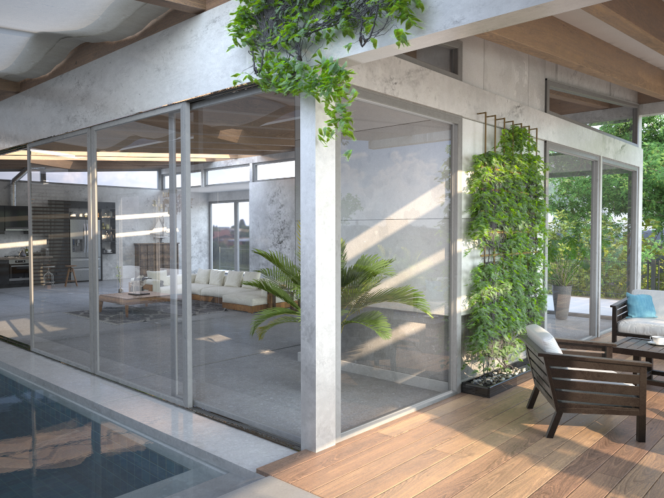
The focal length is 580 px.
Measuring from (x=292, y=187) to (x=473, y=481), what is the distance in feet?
7.73

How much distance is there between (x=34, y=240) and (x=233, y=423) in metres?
4.37

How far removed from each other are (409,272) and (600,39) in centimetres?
407

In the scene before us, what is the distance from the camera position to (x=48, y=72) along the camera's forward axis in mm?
6970

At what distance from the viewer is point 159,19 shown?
17.5ft

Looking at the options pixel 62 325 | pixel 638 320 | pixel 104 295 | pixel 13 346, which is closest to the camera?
pixel 104 295

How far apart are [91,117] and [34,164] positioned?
170 centimetres

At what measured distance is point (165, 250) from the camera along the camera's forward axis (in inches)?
210

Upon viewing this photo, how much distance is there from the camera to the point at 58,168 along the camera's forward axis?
22.7ft

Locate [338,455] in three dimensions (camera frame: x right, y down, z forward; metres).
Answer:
(0.04, 1.44, 4.01)

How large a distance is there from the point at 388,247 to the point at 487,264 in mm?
1343

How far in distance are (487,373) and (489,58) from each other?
3179 millimetres

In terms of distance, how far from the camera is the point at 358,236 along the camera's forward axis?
4435 millimetres

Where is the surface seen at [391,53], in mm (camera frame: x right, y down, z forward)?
(382, -1259, 3703)

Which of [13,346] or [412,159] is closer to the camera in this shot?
[412,159]

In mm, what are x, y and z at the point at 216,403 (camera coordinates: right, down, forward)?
(-1000, 1344, 4997)

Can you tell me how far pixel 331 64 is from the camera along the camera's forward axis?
145 inches

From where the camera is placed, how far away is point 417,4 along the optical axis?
3272 millimetres

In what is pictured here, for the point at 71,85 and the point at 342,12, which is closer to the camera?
the point at 342,12

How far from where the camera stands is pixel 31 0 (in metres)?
4.69

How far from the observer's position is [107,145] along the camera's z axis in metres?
6.05

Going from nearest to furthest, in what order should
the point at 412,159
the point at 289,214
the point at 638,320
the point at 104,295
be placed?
the point at 289,214
the point at 412,159
the point at 104,295
the point at 638,320

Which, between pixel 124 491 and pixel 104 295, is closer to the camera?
pixel 124 491
